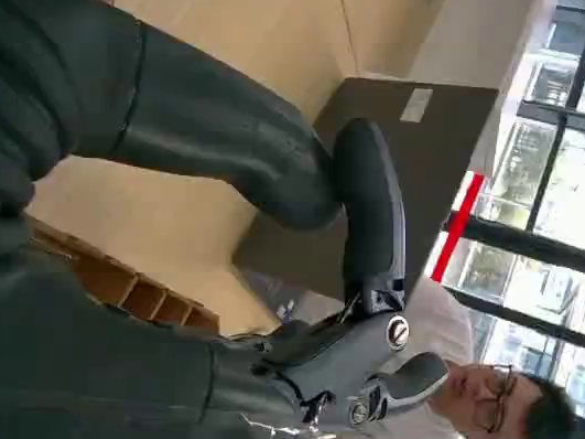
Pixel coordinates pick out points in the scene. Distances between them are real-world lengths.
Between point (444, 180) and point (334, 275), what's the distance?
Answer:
16.9 cm
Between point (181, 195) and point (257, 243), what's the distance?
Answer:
15.2 cm
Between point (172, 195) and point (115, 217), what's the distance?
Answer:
6.9 cm
